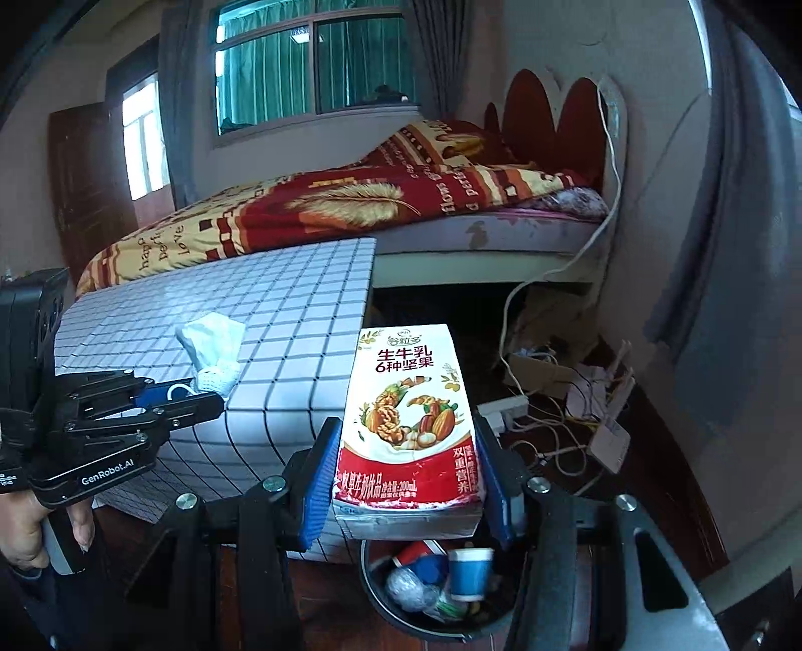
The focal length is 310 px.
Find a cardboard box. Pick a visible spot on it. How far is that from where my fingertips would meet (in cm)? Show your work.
Where the fingertips would meet: at (406, 430), depth ≈ 12.9 cm
Cardboard box: at (407, 480), depth ≈ 9.5 cm
Forward = object depth - fingertip depth = 9.5 - 12.9 = -3.4 cm
Right of the fingertips ≈ 0.0 cm
Down from the fingertips ≈ 0.8 cm
Total distance = √(forward² + right² + down²) = √((-3.4)² + 0.0² + 0.8²) = 3.5 cm
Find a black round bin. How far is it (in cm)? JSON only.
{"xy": [377, 555], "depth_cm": 39.2}
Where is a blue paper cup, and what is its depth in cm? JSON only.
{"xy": [469, 566], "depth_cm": 36.3}
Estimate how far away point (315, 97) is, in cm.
159.5
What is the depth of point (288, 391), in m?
0.283
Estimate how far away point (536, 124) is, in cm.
100.2
